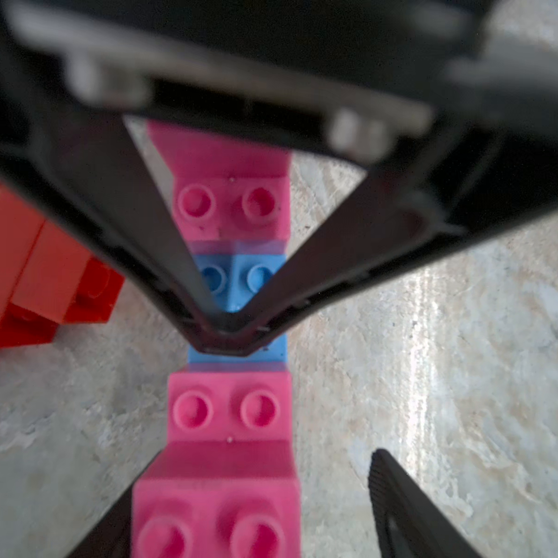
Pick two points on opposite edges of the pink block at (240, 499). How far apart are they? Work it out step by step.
Real size ≈ 3.1 cm
Opposite edges: (133, 499), (299, 499)
Size in the image = 299 - 133 = 166 px
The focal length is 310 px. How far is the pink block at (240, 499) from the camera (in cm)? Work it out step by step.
Depth = focal length × real size / size in the image = 310 × 3.1 / 166 = 5.8 cm
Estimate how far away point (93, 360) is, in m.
0.133
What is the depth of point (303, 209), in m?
0.141
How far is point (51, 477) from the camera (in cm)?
12.9
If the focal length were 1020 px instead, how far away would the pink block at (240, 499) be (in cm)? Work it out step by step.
Depth = focal length × real size / size in the image = 1020 × 3.1 / 166 = 19.0 cm
